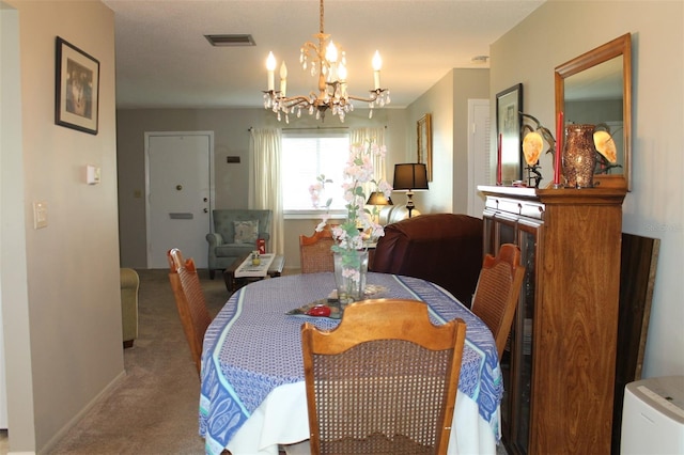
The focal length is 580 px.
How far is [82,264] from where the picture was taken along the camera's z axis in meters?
3.08

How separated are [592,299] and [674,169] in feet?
1.93

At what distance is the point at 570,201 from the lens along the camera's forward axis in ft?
7.15

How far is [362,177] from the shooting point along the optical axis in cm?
205

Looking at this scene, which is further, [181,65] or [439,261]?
[181,65]

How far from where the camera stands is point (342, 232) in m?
2.15

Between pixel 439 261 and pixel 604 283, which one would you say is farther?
pixel 439 261

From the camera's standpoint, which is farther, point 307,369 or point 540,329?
point 540,329

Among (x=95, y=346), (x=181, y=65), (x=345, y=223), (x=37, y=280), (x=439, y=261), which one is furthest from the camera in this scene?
(x=181, y=65)

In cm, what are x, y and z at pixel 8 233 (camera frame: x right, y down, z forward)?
(-142, 3, 249)

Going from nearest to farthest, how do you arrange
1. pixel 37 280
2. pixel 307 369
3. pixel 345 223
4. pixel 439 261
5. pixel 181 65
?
pixel 307 369 → pixel 345 223 → pixel 37 280 → pixel 439 261 → pixel 181 65

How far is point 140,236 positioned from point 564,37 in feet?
22.5

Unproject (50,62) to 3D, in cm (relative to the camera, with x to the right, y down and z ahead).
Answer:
(-136, -77, 272)

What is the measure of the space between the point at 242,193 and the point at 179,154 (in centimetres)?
108

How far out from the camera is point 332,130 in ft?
27.5

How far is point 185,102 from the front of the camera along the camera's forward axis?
7664 millimetres

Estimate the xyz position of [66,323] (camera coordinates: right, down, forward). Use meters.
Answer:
(-1.36, 0.47, 2.89)

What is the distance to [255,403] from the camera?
5.25 ft

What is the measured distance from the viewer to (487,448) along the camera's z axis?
66.7 inches

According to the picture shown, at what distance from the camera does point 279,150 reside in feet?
27.3

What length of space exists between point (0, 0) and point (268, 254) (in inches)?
180

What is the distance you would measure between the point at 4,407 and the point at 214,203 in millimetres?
5833

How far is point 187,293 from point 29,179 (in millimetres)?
965
